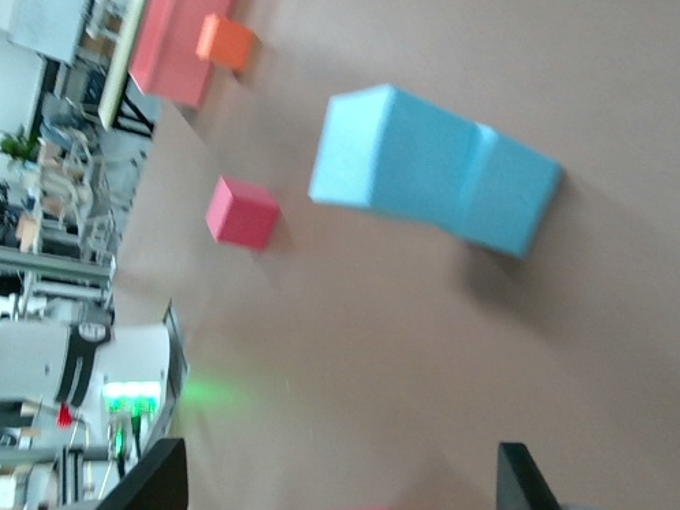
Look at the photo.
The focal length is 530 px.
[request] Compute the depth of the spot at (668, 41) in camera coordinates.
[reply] 0.264 m
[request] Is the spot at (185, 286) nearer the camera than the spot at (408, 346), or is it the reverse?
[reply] the spot at (408, 346)
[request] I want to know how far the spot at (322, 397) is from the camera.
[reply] 0.469 m
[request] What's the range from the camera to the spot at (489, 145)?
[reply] 0.272 m
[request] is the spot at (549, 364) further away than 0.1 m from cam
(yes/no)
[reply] yes
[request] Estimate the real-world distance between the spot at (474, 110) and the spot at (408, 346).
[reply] 0.180 m
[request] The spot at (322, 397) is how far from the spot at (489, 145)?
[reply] 0.285 m
